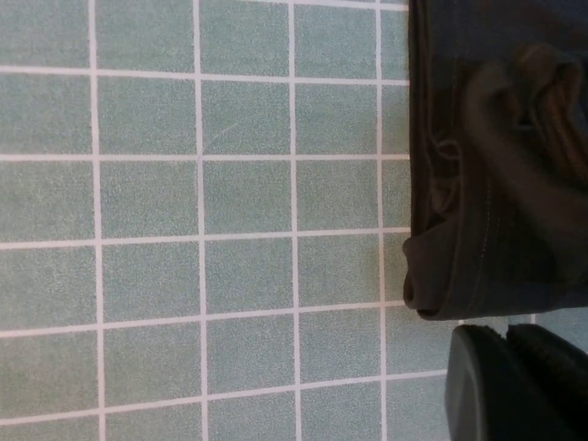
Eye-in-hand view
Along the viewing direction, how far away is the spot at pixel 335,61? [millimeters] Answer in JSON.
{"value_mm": 285}
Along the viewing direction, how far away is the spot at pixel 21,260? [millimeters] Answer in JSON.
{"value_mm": 247}
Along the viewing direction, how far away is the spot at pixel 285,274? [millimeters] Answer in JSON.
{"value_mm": 280}
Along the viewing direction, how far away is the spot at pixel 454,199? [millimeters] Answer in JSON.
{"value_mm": 281}
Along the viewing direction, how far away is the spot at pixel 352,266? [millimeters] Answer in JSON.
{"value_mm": 290}
